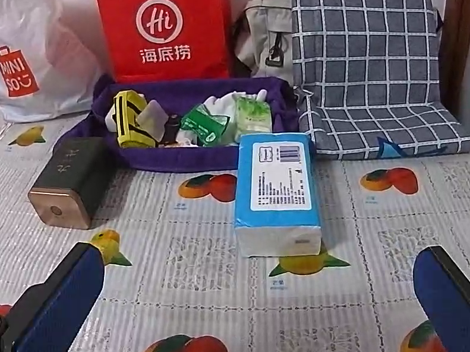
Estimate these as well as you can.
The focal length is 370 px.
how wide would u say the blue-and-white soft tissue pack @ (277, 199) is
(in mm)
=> 88 millimetres
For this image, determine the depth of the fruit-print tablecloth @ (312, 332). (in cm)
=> 31.5 centimetres.
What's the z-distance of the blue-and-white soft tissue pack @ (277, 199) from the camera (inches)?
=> The blue-and-white soft tissue pack @ (277, 199) sits about 15.3 inches away.
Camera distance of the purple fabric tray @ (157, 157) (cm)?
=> About 50.3 centimetres.
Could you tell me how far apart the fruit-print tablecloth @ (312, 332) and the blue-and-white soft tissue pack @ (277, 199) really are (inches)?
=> Roughly 5.7 inches in a straight line.
